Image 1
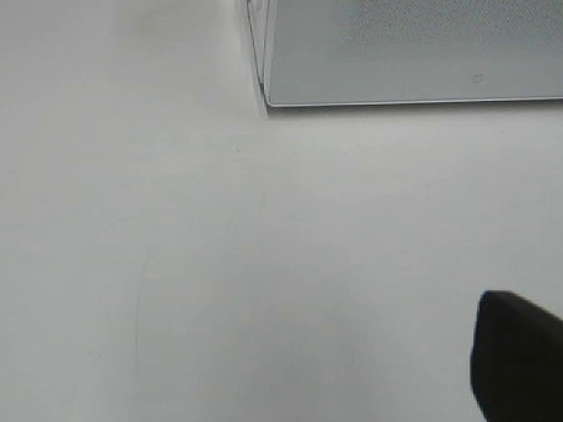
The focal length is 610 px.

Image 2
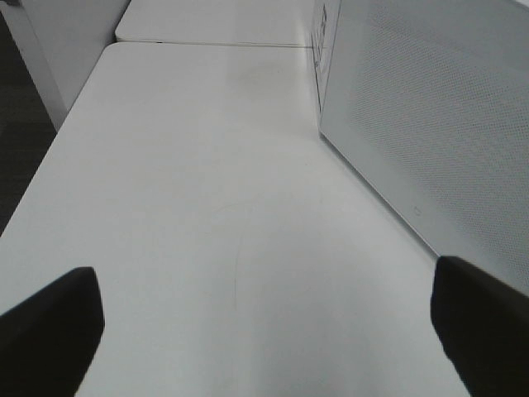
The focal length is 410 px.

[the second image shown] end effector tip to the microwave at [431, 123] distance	293 mm.
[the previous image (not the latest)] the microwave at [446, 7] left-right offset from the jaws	179 mm to the right.
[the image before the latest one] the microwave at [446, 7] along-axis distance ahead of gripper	382 mm.
